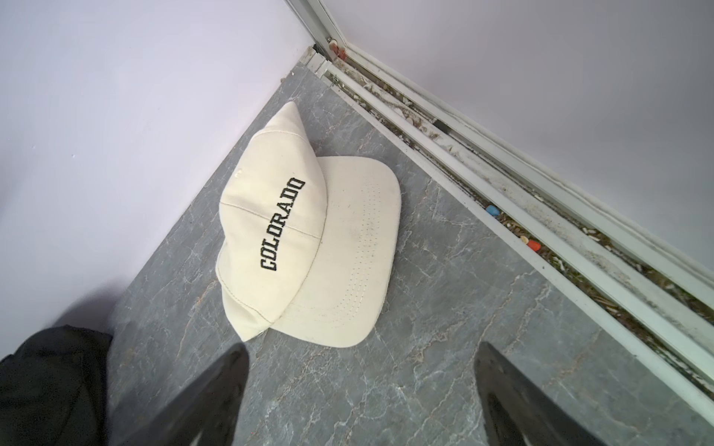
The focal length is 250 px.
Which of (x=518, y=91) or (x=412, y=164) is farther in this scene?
(x=412, y=164)

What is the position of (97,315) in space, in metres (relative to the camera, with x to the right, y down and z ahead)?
(-0.474, 0.167, 0.453)

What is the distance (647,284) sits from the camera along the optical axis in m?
0.145

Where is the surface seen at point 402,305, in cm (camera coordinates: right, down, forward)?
(3.6, 6.8, 20.7)

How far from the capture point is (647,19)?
0.087 meters

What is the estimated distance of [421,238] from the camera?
0.214m

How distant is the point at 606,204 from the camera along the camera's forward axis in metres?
0.158

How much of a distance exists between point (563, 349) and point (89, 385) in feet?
1.958

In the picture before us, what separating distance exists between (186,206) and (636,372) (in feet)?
1.720

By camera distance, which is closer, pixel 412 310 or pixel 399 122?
pixel 412 310

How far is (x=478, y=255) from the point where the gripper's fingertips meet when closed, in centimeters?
13.3

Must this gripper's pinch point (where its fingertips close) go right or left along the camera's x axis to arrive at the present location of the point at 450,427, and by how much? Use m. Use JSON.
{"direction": "right", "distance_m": 0.062}

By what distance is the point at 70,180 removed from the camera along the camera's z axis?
1.041 ft

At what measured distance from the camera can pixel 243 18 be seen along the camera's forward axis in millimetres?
310

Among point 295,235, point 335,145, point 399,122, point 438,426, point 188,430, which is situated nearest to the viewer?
point 188,430

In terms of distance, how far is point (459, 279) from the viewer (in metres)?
0.192

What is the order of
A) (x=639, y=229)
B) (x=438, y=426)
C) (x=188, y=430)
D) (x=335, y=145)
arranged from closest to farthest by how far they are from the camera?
1. (x=188, y=430)
2. (x=639, y=229)
3. (x=438, y=426)
4. (x=335, y=145)

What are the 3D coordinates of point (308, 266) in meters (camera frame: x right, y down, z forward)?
(-0.047, 0.043, 0.233)

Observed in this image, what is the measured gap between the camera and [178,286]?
0.366m

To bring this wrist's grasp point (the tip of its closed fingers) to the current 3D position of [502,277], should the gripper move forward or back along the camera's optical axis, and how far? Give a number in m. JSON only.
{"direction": "forward", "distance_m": 0.083}

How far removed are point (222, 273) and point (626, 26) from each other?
0.304m

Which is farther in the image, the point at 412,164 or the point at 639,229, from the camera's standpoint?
the point at 412,164

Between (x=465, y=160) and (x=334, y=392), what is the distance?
0.219 meters

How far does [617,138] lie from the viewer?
4.88 inches

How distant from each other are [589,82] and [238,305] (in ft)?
1.006

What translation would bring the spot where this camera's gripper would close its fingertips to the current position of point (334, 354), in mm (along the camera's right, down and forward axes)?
(-22, 65, 130)

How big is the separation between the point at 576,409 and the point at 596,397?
0.013 m
